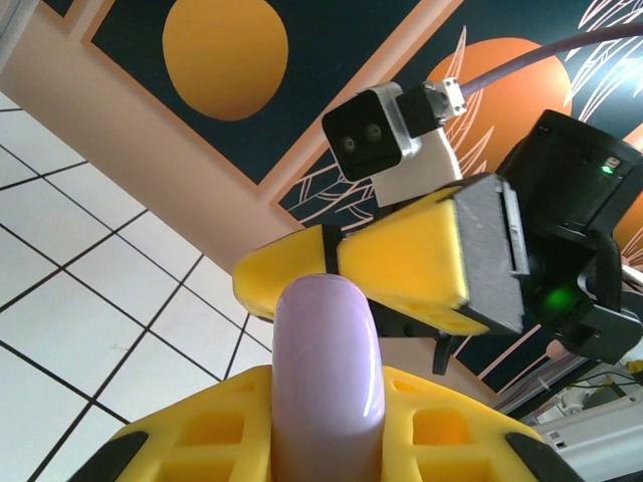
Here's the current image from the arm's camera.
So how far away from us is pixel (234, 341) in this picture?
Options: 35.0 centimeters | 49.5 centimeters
49.5 centimeters
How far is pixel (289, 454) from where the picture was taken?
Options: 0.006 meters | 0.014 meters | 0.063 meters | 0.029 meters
0.063 meters
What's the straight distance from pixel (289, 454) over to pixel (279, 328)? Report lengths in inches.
0.8 inches.
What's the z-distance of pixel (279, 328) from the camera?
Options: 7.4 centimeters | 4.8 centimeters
7.4 centimeters
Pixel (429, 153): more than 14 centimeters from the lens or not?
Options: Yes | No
Yes
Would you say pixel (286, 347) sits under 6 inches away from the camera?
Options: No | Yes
Yes
